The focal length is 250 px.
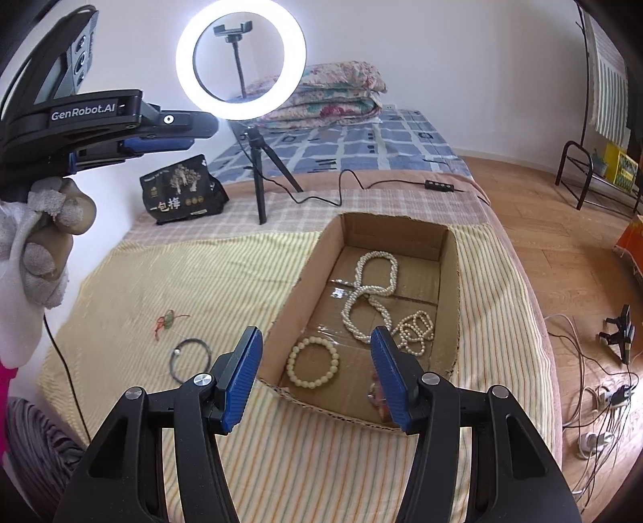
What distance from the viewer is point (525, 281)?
0.980ft

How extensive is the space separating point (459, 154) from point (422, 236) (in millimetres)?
1546

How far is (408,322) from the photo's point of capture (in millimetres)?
280

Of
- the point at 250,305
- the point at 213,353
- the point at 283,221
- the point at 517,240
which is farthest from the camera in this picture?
the point at 517,240

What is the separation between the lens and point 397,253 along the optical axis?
0.357m

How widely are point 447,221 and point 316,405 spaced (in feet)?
1.240

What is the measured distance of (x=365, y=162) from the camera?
673mm

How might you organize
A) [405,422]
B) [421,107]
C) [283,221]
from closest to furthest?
[405,422] < [283,221] < [421,107]

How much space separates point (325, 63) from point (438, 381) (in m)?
1.266

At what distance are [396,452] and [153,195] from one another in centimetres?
72.7

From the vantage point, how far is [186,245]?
1.582 ft

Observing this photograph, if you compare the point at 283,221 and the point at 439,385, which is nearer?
the point at 439,385

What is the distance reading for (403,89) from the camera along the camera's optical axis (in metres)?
1.189

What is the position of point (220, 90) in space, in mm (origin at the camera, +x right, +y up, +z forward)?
(-486, 892, 945)

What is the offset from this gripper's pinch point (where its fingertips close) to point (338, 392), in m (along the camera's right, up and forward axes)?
(0.022, -0.094, 0.107)

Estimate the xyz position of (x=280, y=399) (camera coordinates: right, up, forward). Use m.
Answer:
(-0.040, -0.145, 0.244)

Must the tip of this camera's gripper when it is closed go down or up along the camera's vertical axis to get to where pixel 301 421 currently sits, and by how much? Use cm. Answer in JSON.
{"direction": "down", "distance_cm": 12.4}

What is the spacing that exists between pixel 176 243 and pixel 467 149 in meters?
1.782

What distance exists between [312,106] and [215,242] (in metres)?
0.903

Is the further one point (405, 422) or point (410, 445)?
point (410, 445)

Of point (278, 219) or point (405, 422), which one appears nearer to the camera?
point (405, 422)

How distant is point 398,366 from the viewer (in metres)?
0.083

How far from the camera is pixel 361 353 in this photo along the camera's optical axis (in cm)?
26.2

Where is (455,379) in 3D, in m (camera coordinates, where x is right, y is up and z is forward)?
(0.154, -0.123, 0.222)

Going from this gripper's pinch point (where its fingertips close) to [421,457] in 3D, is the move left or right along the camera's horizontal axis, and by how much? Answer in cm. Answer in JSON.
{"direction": "right", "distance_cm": 2.5}

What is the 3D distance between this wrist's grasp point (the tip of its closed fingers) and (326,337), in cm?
16.3

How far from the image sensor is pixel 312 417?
22.5 cm
